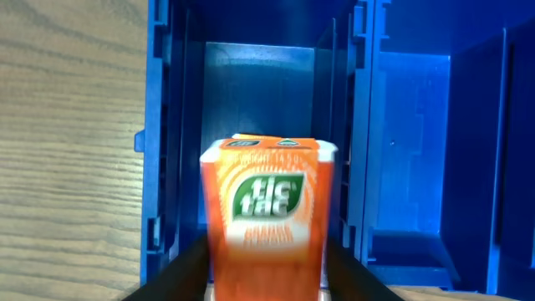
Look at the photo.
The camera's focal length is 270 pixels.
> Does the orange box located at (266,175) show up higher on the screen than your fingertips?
Yes.
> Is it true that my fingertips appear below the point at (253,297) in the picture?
No.
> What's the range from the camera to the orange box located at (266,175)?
7.9 centimetres.
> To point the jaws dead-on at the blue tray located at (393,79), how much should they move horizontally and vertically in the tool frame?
Right by 9.0 centimetres / up by 3.2 centimetres.
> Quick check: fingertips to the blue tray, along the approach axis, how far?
14.1 centimetres.
